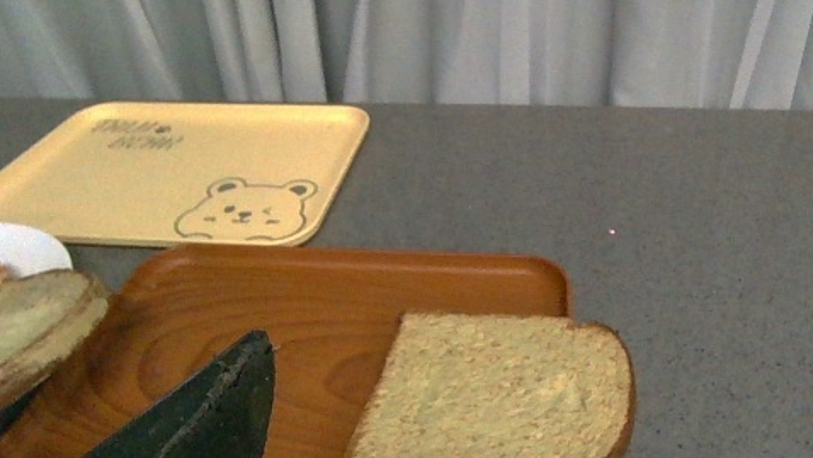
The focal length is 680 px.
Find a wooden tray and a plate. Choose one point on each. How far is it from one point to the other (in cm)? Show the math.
Wooden tray: pixel (325, 303), depth ≈ 46.4 cm
Plate: pixel (130, 174), depth ≈ 61.2 cm
Gap in the image plane ≈ 23.6 cm
Depth gap = 61.2 - 46.4 = 14.8 cm
Total distance = √(gap in the image plane² + depth gap²) = √(23.6² + 14.8²) = 27.9 cm
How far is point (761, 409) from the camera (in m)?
0.39
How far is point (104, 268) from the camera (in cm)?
50.2
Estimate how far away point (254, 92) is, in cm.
73.2
